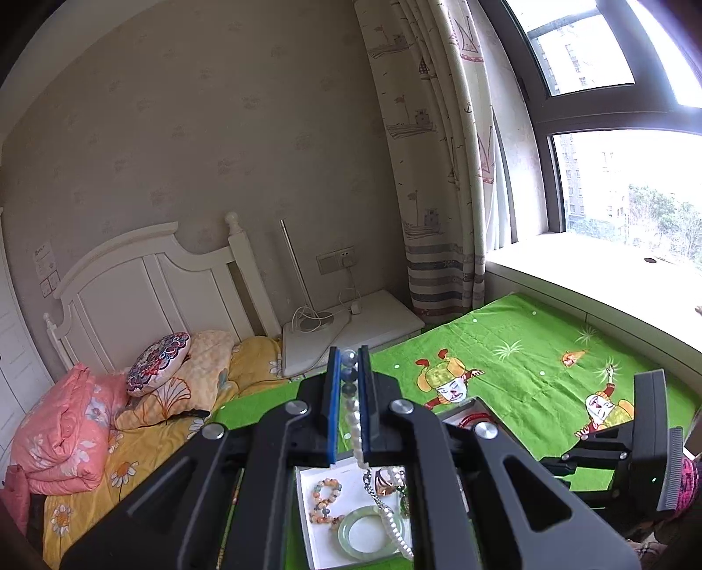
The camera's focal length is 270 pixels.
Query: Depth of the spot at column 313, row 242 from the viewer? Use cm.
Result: 118.3
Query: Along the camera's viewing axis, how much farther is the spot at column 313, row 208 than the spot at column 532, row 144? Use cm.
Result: 40.6
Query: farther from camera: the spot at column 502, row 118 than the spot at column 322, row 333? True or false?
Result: False
